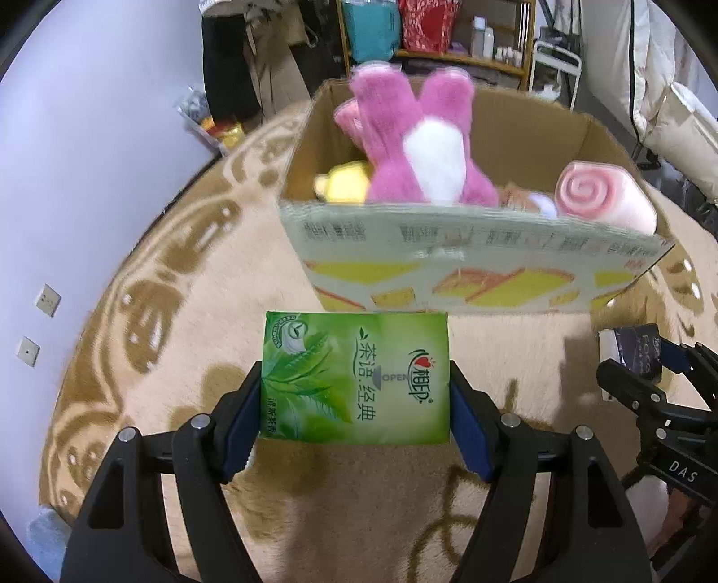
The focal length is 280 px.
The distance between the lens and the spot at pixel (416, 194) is thirteen centimetres.
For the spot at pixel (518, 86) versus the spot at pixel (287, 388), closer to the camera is the spot at pixel (287, 388).
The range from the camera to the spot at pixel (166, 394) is seventeen centimetres.
